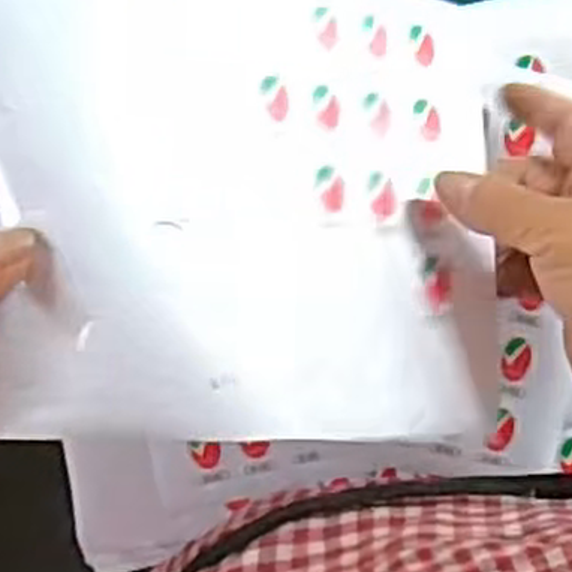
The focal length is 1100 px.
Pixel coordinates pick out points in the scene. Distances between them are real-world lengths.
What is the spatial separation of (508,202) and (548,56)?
0.370ft

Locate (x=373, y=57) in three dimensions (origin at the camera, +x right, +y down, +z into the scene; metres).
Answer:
(0.035, -0.092, 0.436)

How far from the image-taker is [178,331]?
1.237 feet

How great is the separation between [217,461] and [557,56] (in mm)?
238

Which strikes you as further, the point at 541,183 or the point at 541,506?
the point at 541,183

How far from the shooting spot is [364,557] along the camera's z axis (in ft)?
1.24

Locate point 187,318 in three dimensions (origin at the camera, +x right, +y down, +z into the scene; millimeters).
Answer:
(-33, 11, 379)

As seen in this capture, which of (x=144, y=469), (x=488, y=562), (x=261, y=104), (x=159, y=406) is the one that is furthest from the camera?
(x=144, y=469)

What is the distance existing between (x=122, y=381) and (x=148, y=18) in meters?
0.13

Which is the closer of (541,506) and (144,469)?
(541,506)

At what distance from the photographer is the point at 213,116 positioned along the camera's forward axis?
40.1cm

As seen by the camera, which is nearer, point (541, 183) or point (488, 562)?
point (488, 562)

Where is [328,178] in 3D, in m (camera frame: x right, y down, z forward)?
(0.016, -0.041, 0.417)

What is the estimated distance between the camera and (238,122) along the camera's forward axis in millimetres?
405

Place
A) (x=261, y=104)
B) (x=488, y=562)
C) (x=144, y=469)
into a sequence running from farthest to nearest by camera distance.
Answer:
(x=144, y=469)
(x=261, y=104)
(x=488, y=562)

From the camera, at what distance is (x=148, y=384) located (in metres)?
0.37

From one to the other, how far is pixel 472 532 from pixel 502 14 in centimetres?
22.7

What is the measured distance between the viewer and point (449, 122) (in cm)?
44.5

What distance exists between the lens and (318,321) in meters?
0.40

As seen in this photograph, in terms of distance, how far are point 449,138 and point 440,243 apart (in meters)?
0.04

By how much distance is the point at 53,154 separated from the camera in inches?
15.02

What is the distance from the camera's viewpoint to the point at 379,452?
1.675ft

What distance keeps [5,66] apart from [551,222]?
0.20m
